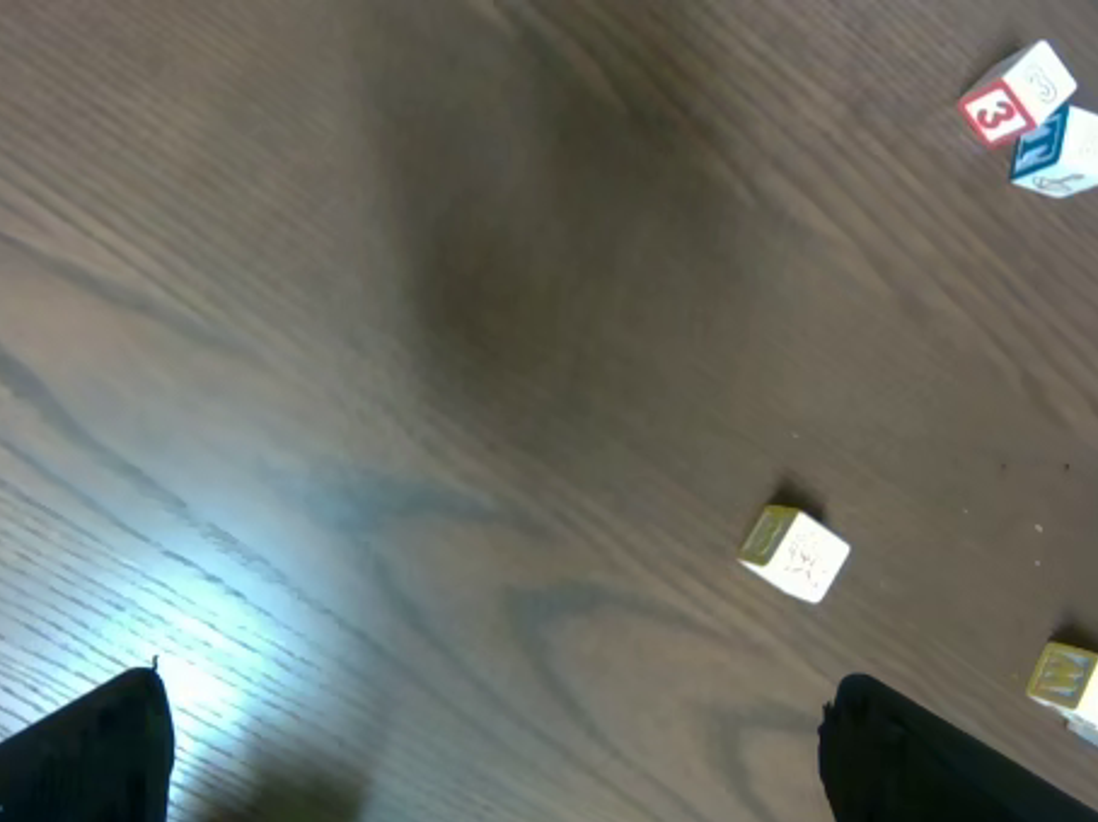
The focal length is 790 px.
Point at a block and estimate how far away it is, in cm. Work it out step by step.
Location: (1016, 95)
Opposite edges: (998, 67), (1037, 125)
Span in pixels = √((1037 − 998)² + (125 − 67)²) = 70 px
Real span ≈ 3.3 cm
Depth = focal length × real span ÷ span in pixels = 790 × 3.3 ÷ 70 = 37.2 cm
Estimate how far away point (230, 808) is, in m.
0.325
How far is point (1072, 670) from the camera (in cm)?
37.9
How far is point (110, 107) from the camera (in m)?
0.316
